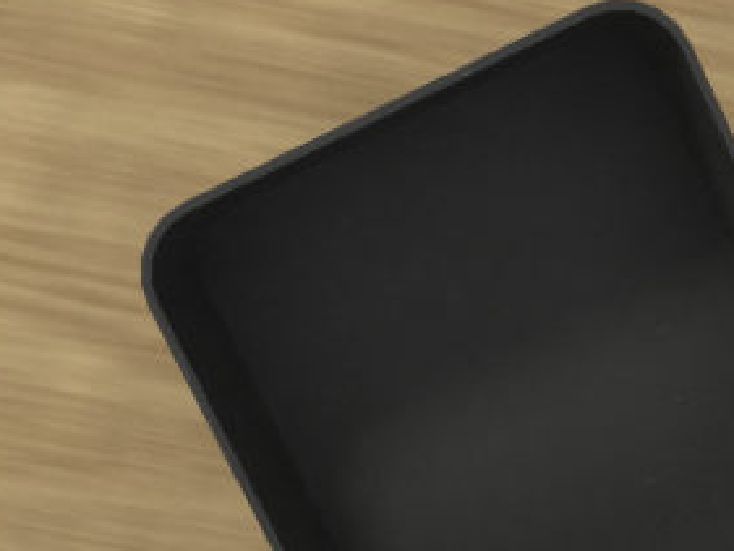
Prompt: How far into the scene is the spot at column 442, row 426, counting from the camera (cm)? A rough figure will do.
Response: 44 cm

Prompt: From the camera, how far is the bin at column 508, row 359 (cm)? A rough figure will do.
Response: 43 cm

Prompt: Estimate the true distance between the spot at column 24, row 440 and the bin at column 508, row 359. (Unit: cm) A rough figure will do.
Response: 15 cm

Prompt: The spot at column 121, row 71 is how far from the spot at column 411, row 16 (cm)? A rough figure will do.
Response: 9 cm

Prompt: how about the spot at column 121, row 71, is it farther than 80 cm from the camera
Response: nope

